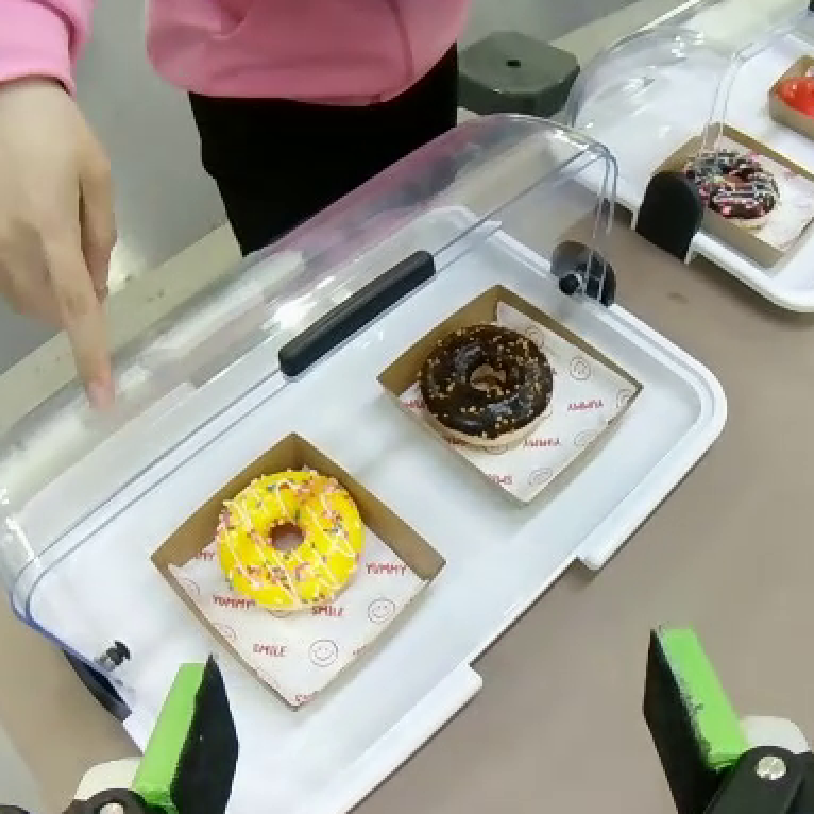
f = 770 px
* **the yellow donut grip opening:** 9 centimeters
